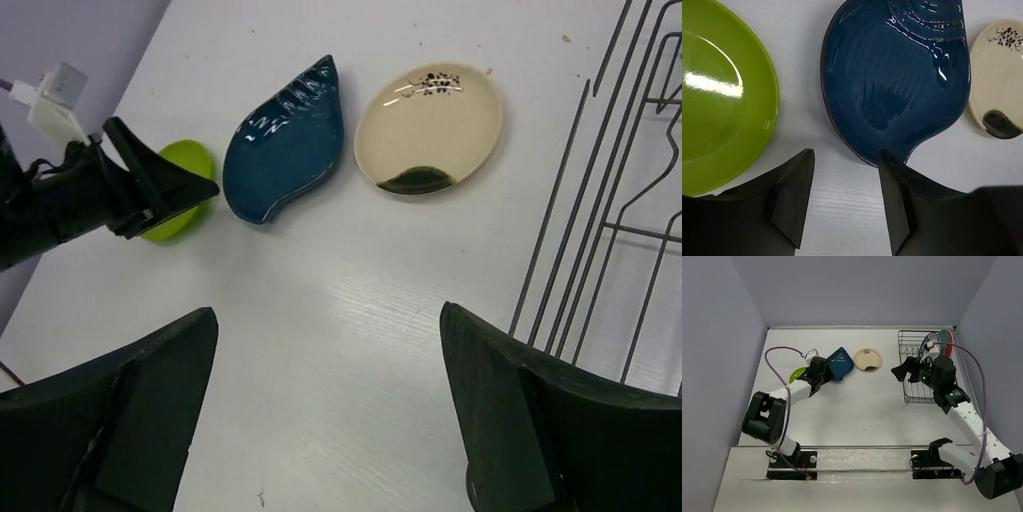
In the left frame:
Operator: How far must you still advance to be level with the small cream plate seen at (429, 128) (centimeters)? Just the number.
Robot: 29.8
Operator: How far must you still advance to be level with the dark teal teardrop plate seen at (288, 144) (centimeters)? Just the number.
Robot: 34.1
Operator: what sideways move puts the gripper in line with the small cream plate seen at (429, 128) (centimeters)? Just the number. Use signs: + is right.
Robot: 9.6
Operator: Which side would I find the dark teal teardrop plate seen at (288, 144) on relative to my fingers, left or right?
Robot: left
